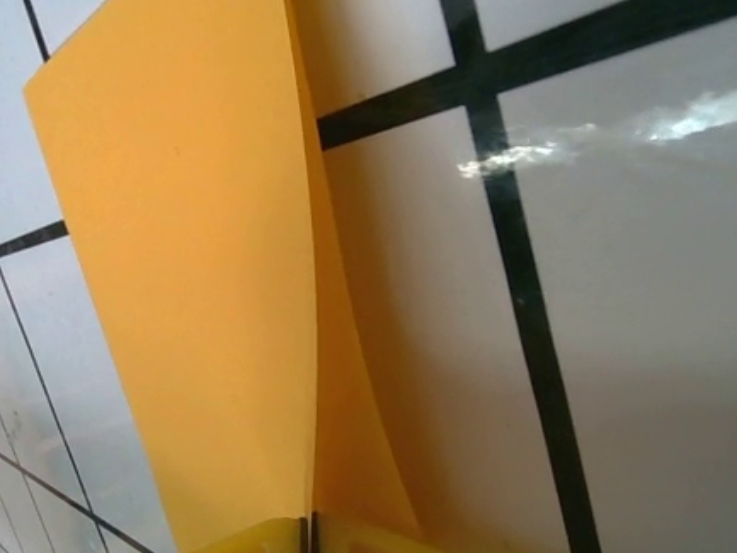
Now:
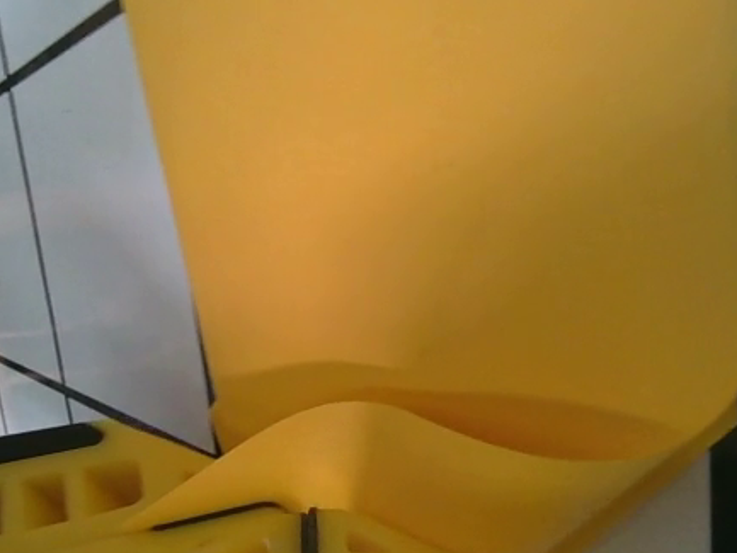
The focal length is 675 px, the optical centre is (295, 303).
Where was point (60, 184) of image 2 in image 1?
[53, 348]
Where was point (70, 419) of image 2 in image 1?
[102, 540]
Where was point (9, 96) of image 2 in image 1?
out of view
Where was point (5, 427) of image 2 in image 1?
[47, 532]
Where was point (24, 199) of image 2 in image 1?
[25, 351]
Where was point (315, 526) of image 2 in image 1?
on the gripper
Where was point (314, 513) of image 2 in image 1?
on the gripper
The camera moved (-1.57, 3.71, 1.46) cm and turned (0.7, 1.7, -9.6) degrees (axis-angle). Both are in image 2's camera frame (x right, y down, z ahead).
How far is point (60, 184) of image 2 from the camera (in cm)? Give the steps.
In image 1: (53, 348)
Lens distortion: small
Corrected for the turn = (53, 348) rotated by (-0.7, -1.7, 9.6) degrees = (25, 314)
Parallax in y = 314 - 184 = 130 px
Pixels from centre = 314 - 303 = 11 px
Depth = (focal length * move down - pixels from centre * move ahead) / parallax = (675 * 3.71 - 11 * 1.46) / 130 = (2504.25 - 16.06) / 130 = 2488.19 / 130 = 19.1 cm
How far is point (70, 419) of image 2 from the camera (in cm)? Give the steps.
In image 1: (102, 540)
Lens distortion: small
Corrected for the turn = (102, 540) rotated by (-0.7, -1.7, 9.6) degrees = (41, 514)
Parallax in y = 514 - 419 = 95 px
Pixels from centre = 514 - 303 = 211 px
Depth = (focal length * move down - pixels from centre * move ahead) / parallax = (675 * 3.71 - 211 * 1.46) / 95 = (2504.25 - 308.06) / 95 = 2196.19 / 95 = 23.1 cm
